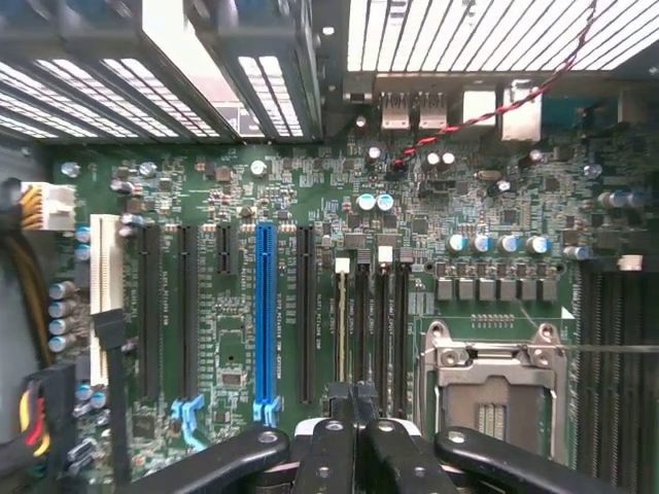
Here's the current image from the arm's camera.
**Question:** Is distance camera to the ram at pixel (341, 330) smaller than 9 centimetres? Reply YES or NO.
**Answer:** NO

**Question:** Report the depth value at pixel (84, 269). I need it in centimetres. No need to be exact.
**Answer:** approx. 21 centimetres

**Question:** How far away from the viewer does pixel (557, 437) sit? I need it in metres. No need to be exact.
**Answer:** approx. 0.21 metres

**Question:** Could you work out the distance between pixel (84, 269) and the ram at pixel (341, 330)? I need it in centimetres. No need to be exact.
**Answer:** approx. 14 centimetres

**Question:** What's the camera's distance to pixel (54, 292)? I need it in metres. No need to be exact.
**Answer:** approx. 0.21 metres

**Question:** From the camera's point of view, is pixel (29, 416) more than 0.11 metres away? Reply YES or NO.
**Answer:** YES

